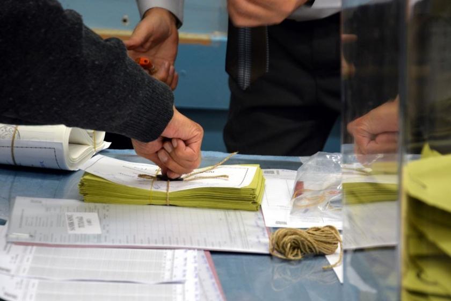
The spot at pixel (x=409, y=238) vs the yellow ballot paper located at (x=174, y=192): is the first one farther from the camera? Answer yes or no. No
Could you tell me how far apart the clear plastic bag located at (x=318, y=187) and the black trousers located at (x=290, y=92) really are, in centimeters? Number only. 41.8
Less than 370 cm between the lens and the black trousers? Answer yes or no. Yes
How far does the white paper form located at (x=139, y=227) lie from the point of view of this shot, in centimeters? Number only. 111.8
